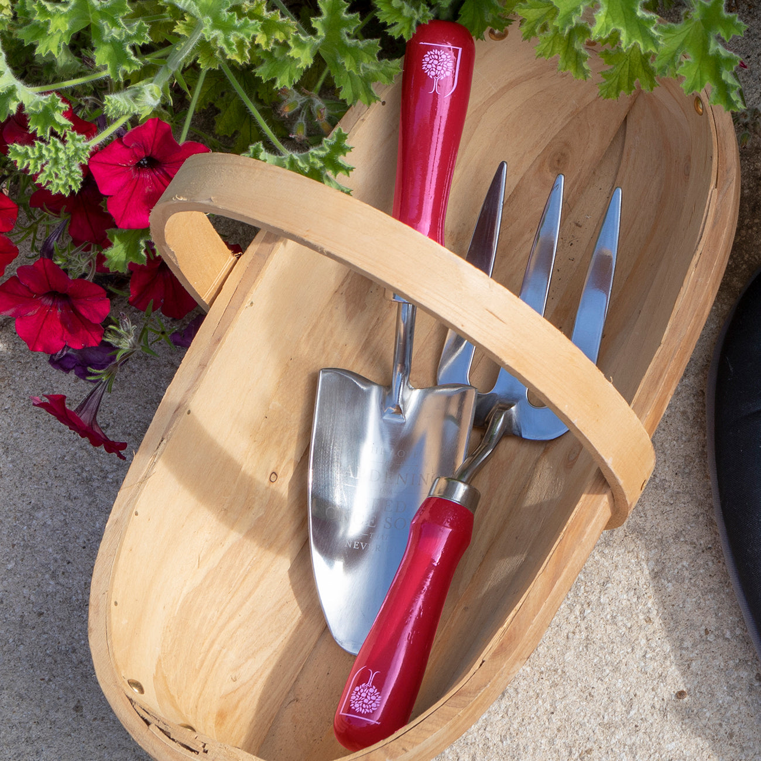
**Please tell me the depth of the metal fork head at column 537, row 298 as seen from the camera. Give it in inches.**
around 20.8 inches

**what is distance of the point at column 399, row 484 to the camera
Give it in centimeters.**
around 51.7 centimeters

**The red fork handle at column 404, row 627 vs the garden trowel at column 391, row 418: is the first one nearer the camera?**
yes

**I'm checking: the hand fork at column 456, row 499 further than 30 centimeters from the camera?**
yes

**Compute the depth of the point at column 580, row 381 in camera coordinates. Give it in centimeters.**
around 39.0 centimeters

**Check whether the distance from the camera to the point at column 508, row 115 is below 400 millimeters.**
no

